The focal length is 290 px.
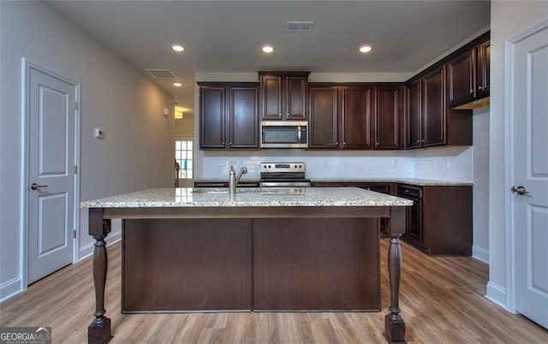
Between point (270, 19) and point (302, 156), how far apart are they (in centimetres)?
226

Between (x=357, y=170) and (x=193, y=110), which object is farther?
(x=193, y=110)

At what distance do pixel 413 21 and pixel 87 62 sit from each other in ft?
12.3

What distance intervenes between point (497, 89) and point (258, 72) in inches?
120

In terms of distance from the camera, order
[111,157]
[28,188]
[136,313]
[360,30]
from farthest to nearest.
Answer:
1. [111,157]
2. [360,30]
3. [28,188]
4. [136,313]

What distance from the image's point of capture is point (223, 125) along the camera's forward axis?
4383 millimetres

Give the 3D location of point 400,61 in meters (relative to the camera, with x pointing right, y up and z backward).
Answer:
(1.84, 1.61, -4.21)

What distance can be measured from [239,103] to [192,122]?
476 cm

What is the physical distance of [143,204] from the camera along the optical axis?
169cm

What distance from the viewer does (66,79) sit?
3.07 metres

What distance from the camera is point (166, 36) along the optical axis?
3373 millimetres

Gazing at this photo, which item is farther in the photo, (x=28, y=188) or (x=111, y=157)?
(x=111, y=157)

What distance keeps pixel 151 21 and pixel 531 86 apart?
340cm

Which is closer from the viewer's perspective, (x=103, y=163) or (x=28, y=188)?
(x=28, y=188)

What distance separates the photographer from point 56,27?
293 cm

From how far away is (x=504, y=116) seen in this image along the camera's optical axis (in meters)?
2.21

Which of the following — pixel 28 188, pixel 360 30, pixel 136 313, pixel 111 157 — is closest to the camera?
pixel 136 313

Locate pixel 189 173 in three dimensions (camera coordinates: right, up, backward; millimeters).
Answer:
(-2628, -40, -9008)

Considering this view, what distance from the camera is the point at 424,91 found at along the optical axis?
3939 millimetres

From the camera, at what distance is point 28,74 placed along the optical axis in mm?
2562

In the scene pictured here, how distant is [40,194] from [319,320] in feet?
8.97

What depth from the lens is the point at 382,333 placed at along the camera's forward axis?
186 cm

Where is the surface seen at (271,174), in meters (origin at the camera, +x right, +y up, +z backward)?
(-0.05, -0.03, -4.50)
